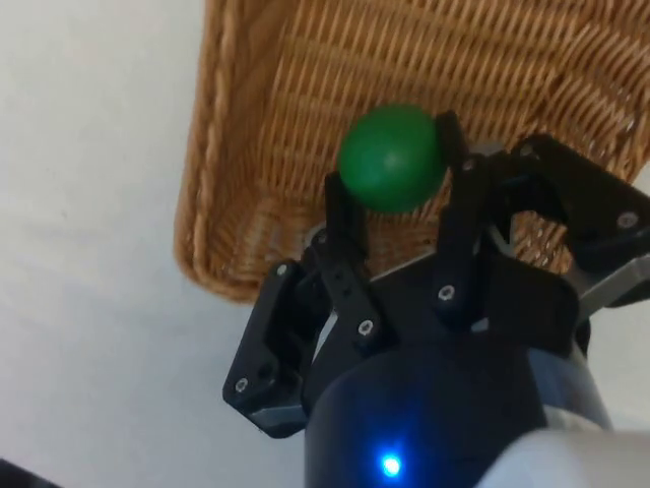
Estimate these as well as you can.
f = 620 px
[INFO] the spot at (264, 214) depth from viewpoint: 0.332m
[INFO] the spot at (142, 251) range from camera: 0.385m
[INFO] depth reading for the spot at (61, 142): 0.332m
[INFO] lens-to-spot at (83, 459) distance: 0.560m
[INFO] d(the spot at (15, 246), the spot at (264, 214)): 0.168m
[INFO] the spot at (83, 459) to the spot at (135, 141) dist: 0.354m
[INFO] real distance the spot at (61, 142) to the spot at (142, 251): 0.083m
[INFO] far object the spot at (135, 141) vs the spot at (113, 346): the spot at (113, 346)
